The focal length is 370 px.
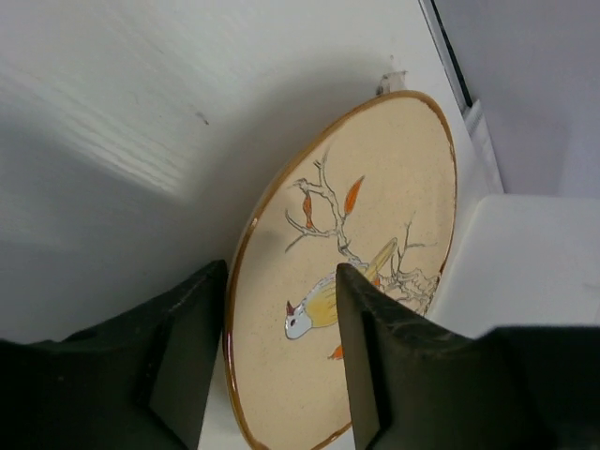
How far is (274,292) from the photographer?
0.16 meters

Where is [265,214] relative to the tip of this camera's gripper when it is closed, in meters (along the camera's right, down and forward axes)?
(-0.006, -0.023, -0.001)

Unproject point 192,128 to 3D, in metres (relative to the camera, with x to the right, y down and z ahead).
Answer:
(-0.034, -0.034, 0.125)

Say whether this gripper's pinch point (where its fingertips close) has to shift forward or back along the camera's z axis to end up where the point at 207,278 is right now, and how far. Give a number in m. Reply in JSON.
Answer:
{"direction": "back", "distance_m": 0.029}

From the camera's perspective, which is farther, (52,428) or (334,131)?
(334,131)

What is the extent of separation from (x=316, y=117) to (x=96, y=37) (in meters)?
0.10

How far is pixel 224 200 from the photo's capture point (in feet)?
0.47

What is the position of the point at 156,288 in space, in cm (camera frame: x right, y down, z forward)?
(-4.9, 2.1, 13.2)

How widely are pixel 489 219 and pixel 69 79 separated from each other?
1.174ft

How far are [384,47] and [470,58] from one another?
0.459 feet

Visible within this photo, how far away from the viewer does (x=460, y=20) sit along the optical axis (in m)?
0.26

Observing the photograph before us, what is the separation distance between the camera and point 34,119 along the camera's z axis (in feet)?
0.30

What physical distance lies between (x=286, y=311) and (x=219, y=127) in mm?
88

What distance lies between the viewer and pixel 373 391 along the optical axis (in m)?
0.07

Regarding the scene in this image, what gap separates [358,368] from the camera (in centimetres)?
9.0

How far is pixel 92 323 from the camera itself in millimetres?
118

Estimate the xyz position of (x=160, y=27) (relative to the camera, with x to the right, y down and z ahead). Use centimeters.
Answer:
(-3.9, -6.0, 10.9)

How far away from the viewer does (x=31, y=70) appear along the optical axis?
90 mm

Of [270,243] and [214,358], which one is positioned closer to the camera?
[214,358]

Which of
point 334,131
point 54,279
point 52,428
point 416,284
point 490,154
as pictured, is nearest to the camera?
point 52,428

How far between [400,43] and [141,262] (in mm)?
177

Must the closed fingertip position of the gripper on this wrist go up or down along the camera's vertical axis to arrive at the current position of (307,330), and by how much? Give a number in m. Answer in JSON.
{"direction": "down", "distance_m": 0.035}

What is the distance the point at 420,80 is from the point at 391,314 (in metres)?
0.19

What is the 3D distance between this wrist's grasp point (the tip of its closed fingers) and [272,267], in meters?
0.009

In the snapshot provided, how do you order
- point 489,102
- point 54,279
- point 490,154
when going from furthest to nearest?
1. point 490,154
2. point 489,102
3. point 54,279

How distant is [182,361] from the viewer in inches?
3.61

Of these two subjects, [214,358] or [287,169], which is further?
[287,169]
